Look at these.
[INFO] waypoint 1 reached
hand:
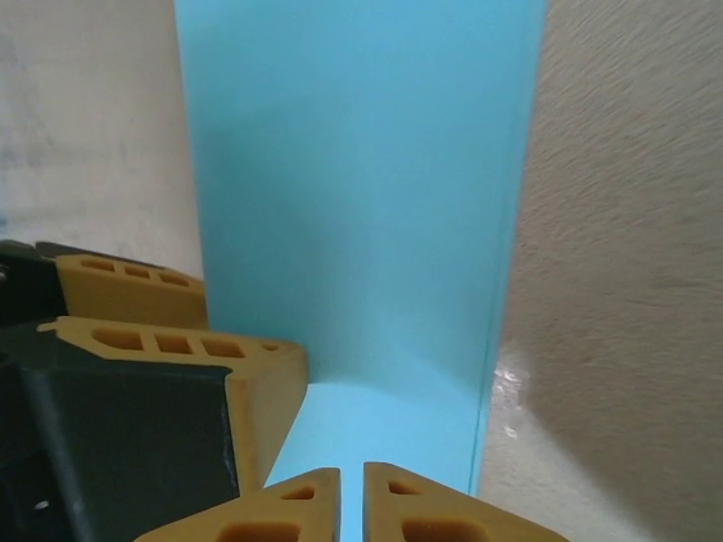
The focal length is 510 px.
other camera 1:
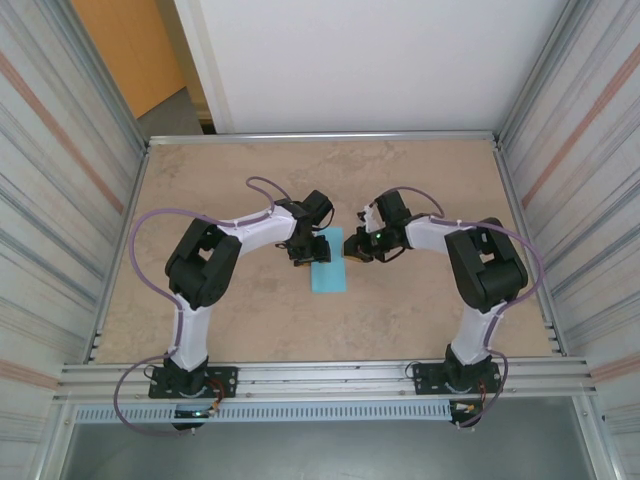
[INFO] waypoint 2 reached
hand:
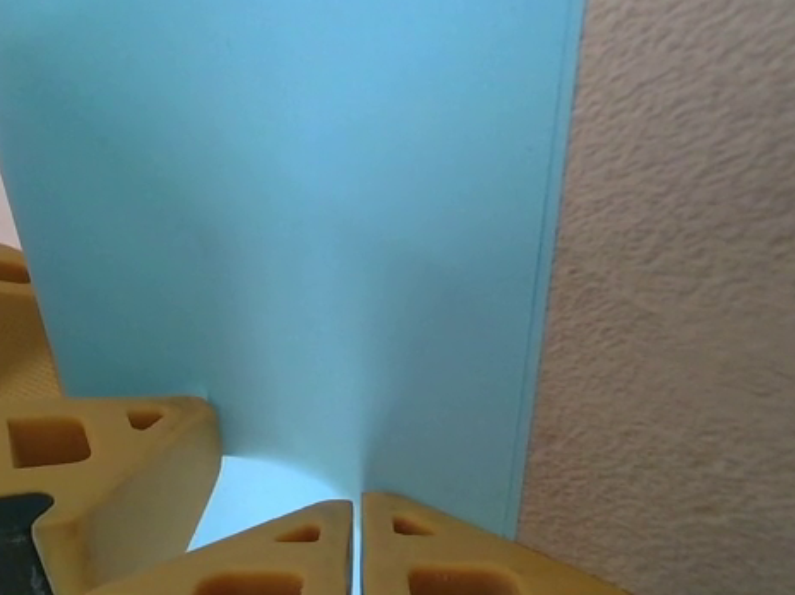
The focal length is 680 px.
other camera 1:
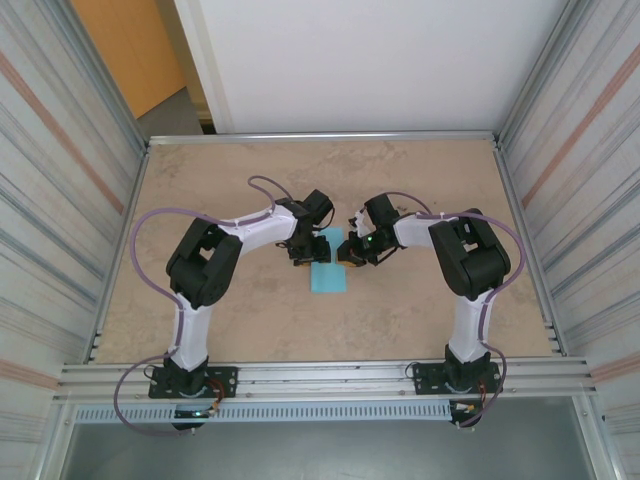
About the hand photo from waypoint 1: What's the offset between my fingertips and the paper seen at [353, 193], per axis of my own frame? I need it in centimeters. 0.0 centimetres left / 4.3 centimetres up / 4.9 centimetres forward.
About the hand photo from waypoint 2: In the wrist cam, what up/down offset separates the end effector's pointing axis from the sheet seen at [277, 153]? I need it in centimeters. 5.0 centimetres up.
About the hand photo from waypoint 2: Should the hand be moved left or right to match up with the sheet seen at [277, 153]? Left.
